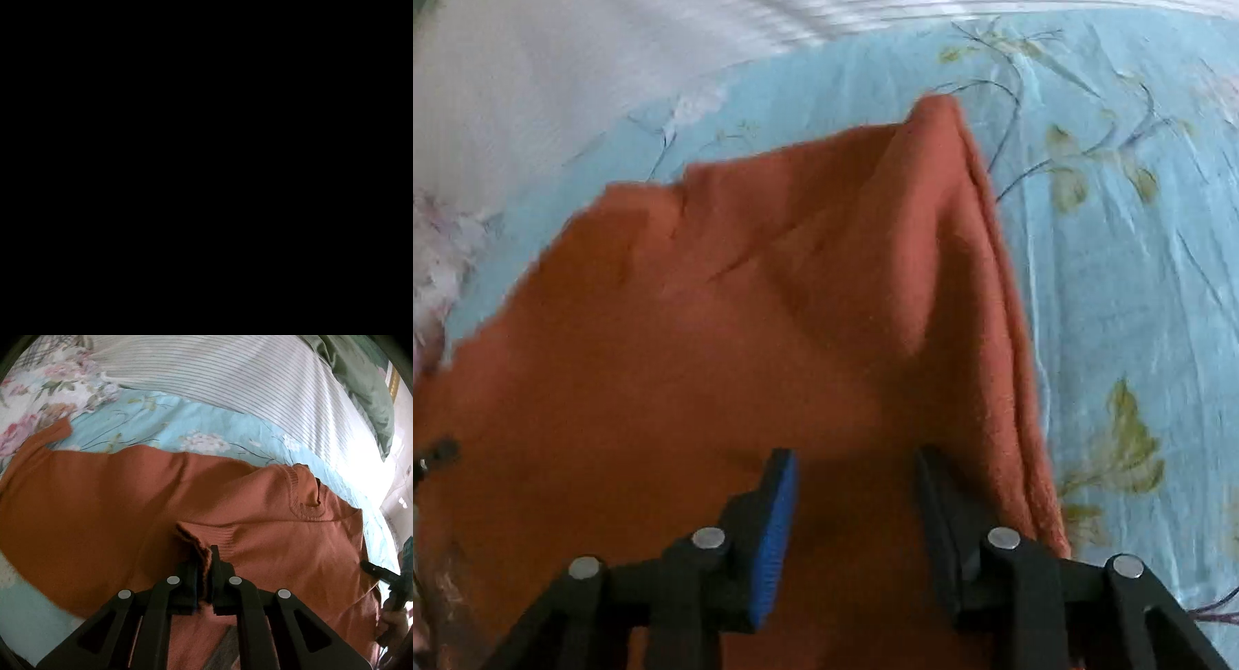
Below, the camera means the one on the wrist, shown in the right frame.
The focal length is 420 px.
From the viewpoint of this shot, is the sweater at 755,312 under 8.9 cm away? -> No
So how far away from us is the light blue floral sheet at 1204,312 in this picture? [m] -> 0.092 m
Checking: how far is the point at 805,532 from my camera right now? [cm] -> 11.4 cm
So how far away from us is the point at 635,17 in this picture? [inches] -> 10.9 in
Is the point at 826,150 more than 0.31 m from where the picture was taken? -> No
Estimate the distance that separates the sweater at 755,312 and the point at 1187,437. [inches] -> 6.4 in
